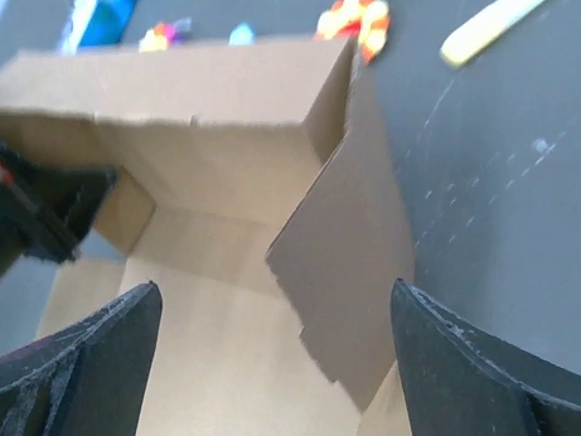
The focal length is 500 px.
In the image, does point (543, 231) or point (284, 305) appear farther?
point (284, 305)

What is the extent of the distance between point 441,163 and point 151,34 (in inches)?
13.86

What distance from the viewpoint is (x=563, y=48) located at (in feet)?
1.148

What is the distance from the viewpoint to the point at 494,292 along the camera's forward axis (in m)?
0.318

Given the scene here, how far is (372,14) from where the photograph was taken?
41.2 cm

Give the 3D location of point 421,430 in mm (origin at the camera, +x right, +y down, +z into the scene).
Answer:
(31, 51, 117)

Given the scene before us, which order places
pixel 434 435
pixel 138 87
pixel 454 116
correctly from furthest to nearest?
pixel 454 116 > pixel 138 87 > pixel 434 435

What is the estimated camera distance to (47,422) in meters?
0.077

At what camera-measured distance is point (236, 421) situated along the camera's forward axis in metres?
0.369

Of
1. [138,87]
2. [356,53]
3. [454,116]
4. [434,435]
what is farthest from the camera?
[454,116]

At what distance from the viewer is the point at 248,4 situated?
20.14 inches

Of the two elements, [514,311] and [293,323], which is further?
[293,323]

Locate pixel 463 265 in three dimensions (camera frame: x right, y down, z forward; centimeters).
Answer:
(11.6, 3.2, 33.3)

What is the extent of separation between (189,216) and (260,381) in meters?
0.165

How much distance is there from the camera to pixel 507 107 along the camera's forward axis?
0.355 m

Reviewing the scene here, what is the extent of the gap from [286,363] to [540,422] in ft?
1.028

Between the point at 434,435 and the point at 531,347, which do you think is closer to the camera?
the point at 434,435

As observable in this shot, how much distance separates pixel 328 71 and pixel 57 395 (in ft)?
0.561

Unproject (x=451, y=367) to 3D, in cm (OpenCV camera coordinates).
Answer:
(3.2, 3.0, 9.7)

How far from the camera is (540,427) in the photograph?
0.213 feet

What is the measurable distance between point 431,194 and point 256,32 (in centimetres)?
25.5

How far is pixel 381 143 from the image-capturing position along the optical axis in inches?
9.91

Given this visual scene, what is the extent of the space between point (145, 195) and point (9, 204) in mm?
146
